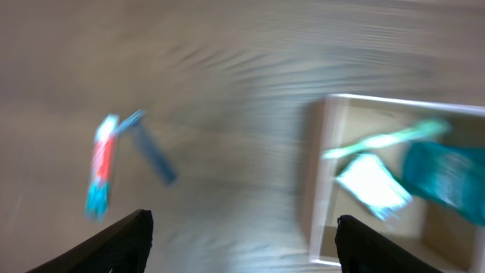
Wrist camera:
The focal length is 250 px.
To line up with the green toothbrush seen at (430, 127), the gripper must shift right.
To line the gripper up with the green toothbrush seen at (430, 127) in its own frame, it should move 10.7 inches to the right and 2.8 inches down.
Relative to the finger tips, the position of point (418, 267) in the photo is lower.
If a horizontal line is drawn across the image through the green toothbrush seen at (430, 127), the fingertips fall below it.
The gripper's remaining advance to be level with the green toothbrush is 10.0 inches.
